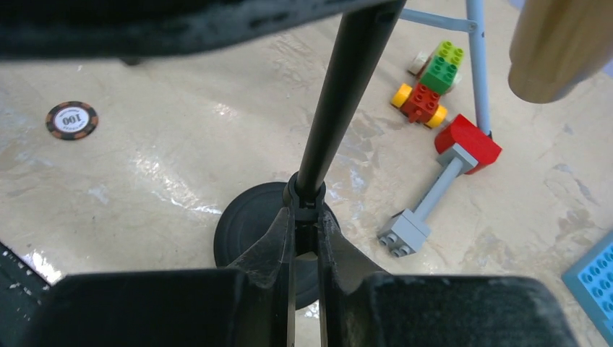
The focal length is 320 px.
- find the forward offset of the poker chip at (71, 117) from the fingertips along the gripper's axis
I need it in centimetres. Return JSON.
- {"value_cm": 15.2}
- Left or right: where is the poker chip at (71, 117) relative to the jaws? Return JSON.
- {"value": "left"}
